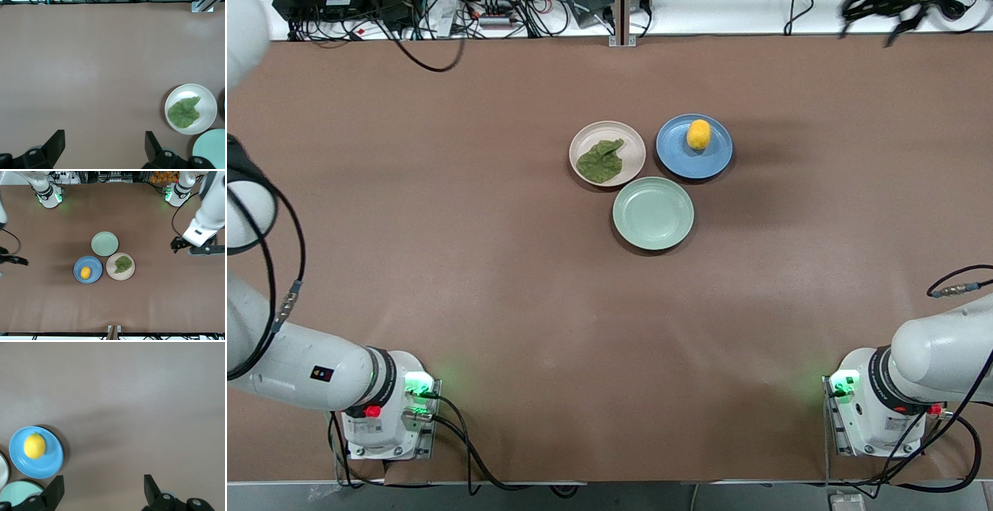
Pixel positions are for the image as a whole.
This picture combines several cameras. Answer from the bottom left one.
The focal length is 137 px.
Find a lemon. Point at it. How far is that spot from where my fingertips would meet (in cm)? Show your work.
Where the fingertips would meet: pixel (104, 476), depth ≈ 16.4 cm
Lemon: pixel (34, 446), depth ≈ 43.5 cm
Forward = object depth - fingertip depth = 43.5 - 16.4 = 27.1 cm
Right of the fingertips ≈ -24.4 cm
Down from the fingertips ≈ 0.1 cm
Distance = √(forward² + right² + down²) = √(27.1² + (-24.4)² + 0.1²) = 36.5 cm
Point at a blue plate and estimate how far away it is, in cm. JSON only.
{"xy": [51, 465], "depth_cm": 50.3}
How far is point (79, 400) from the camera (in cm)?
46.2
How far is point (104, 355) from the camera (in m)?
0.430
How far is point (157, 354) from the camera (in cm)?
41.8
